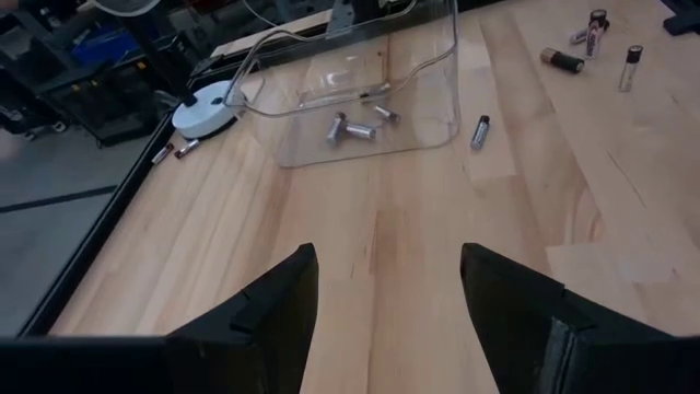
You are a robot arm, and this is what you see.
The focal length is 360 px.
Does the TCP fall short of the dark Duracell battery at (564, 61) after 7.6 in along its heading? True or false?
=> true
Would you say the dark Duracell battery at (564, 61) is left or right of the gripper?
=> right
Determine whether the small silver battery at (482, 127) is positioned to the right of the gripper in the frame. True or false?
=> true
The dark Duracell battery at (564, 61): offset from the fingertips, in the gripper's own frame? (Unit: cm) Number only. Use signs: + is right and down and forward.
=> (22.6, -6.7, 32.5)
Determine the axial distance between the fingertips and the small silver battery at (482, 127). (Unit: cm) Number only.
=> 27.8
